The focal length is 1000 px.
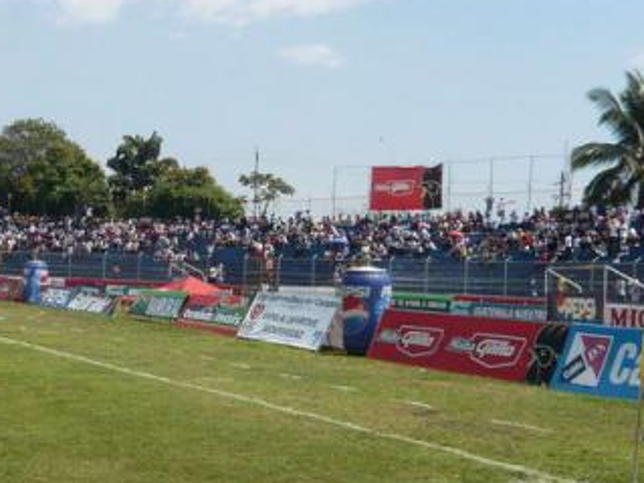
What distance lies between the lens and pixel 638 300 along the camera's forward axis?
28.7 metres

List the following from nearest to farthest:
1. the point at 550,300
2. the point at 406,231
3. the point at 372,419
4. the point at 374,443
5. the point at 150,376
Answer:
the point at 374,443, the point at 372,419, the point at 150,376, the point at 550,300, the point at 406,231

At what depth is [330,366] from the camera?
1930 centimetres

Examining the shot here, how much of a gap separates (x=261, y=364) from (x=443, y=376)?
136 inches

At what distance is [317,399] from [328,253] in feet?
102

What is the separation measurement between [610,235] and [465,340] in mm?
18417

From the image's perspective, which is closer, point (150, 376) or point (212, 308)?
point (150, 376)

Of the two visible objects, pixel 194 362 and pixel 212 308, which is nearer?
pixel 194 362

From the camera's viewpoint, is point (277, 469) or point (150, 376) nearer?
point (277, 469)

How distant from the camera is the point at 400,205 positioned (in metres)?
50.4

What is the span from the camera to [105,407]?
1188 centimetres

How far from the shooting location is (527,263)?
31.9 metres

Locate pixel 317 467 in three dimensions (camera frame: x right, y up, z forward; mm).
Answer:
(-37, -1959, 8610)

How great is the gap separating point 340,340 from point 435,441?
42.1 feet

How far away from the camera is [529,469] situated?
8970 mm

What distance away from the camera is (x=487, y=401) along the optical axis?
14.4 m

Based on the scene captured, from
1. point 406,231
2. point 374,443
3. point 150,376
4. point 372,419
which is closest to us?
point 374,443

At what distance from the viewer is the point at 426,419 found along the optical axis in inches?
477

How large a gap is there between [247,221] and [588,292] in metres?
28.4

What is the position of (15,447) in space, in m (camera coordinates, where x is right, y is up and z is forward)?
(-2.82, -1.89, 8.89)

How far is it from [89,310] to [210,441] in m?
28.2

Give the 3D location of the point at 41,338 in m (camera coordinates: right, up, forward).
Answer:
(-6.68, -2.31, 23.18)

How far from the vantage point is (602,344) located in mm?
16201
